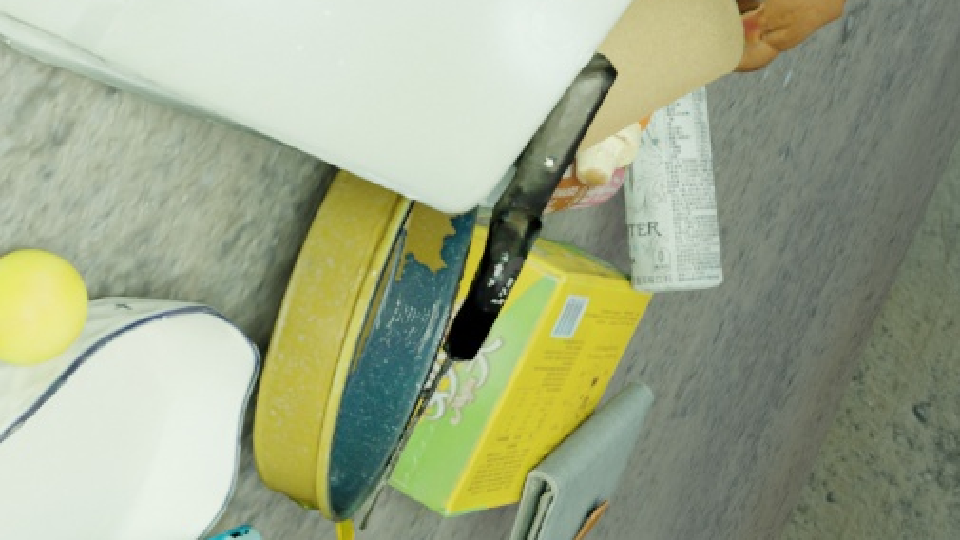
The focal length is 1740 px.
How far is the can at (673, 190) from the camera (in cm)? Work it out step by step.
Opposite edges: (671, 103), (686, 291)
True size ≈ 12.0 cm
Apparent size = √((686 − 671)² + (291 − 103)²) = 189 px
Depth = focal length × true size / apparent size = 1740 × 12.0 / 189 = 110.5 cm
